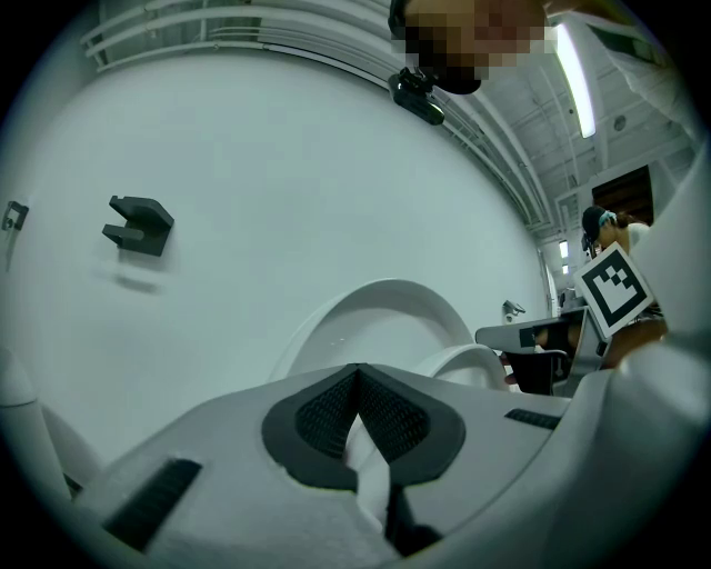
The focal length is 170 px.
For pixel column 411, row 242 versus pixel column 304, row 243, closer to the camera is pixel column 304, row 243.
Of the two, pixel column 333, row 313 and pixel column 212, row 352, the one nearest the camera is pixel column 333, row 313.
Pixel column 372, row 385 appears at a camera distance of 0.08m.
Of pixel column 431, row 228 and pixel column 249, row 242, the lower depth value goes to pixel column 249, row 242.
From pixel column 411, row 242 to pixel column 431, row 228 it is 0.16m.
